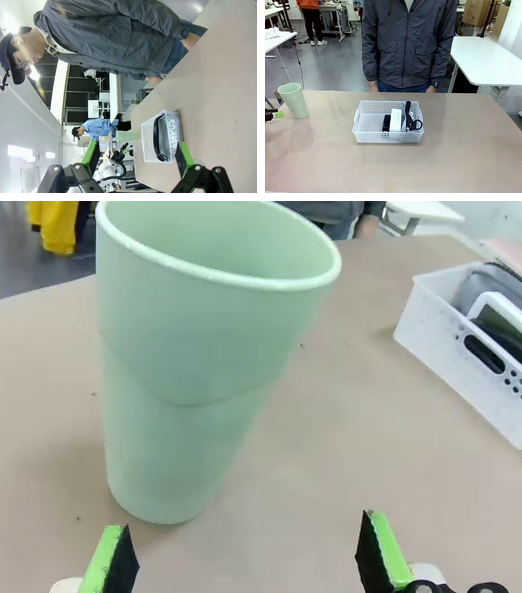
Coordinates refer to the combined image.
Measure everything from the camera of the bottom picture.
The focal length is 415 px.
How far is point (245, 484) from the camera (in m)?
0.260
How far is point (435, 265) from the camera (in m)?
0.684
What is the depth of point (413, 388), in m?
0.376
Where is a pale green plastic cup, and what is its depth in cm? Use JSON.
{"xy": [193, 352], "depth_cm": 12.7}
